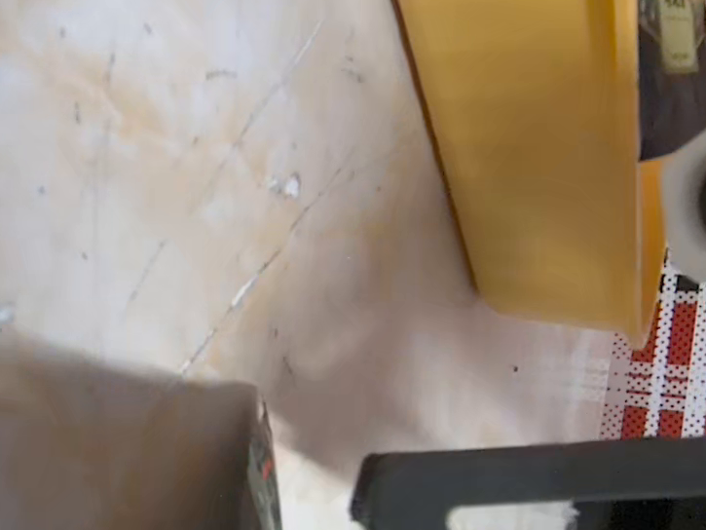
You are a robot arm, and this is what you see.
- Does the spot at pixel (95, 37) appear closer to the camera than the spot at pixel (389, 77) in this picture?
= yes
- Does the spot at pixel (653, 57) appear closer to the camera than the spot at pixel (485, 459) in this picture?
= no
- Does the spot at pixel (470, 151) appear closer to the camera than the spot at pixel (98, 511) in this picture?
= no
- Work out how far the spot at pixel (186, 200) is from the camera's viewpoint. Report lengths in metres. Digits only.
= 0.135
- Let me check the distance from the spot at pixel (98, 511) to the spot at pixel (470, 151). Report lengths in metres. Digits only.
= 0.177
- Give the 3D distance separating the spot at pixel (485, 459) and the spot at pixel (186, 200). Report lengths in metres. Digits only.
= 0.079
